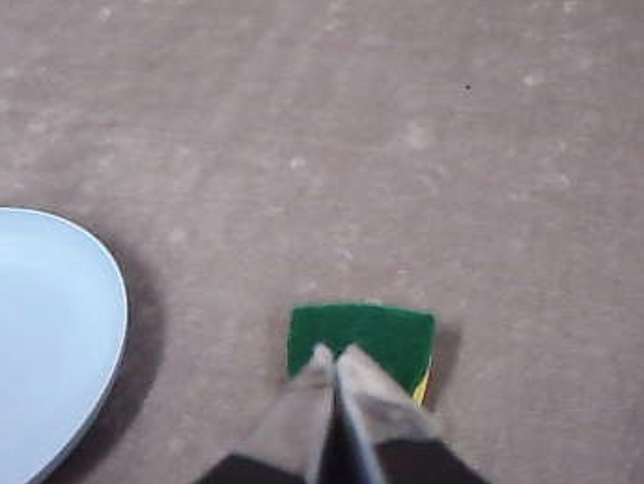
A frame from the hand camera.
**I want to know how far the spot at pixel <32, 62> is from the camera.**
61.3 centimetres, roughly.

**I want to know how far the spot at pixel <8, 49> is from the camera.**
62.8 centimetres, roughly.

**I want to know how far the spot at pixel <557, 0> is from the camera.**
57.9 centimetres, roughly.

**I want to know how far the spot at pixel <90, 266> is from the camera.**
44.4 centimetres, roughly.

